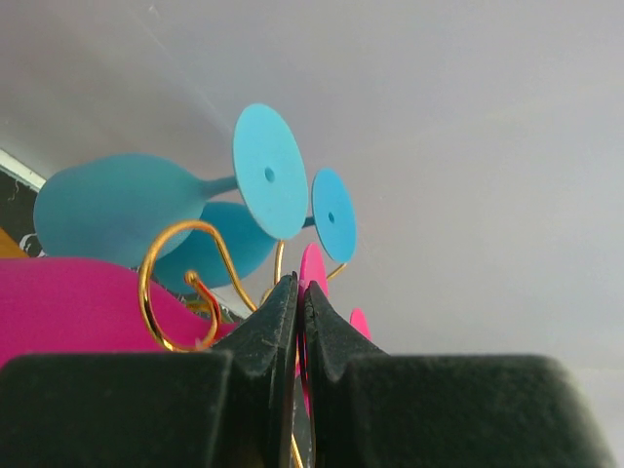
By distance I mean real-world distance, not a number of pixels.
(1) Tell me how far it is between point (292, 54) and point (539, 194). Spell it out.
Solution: three hundred twenty-one millimetres
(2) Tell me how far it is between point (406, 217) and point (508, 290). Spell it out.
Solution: two hundred eighty-two millimetres
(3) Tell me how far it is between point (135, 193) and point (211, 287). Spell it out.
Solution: one hundred twenty-four millimetres
